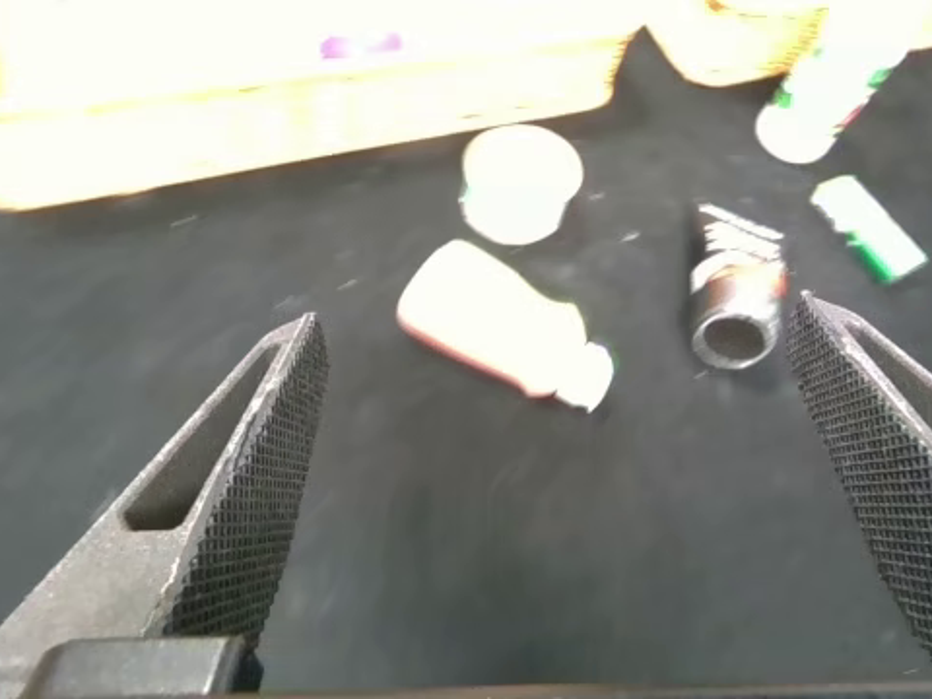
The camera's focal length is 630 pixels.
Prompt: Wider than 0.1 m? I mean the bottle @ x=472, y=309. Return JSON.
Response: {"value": false}

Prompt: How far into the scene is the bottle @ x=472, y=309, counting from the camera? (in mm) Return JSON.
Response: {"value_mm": 319}

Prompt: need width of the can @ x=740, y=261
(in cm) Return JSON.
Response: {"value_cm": 5.3}

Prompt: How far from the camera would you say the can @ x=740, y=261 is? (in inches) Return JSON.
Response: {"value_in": 14.1}

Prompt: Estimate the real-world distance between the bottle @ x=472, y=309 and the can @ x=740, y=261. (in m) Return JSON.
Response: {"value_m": 0.159}

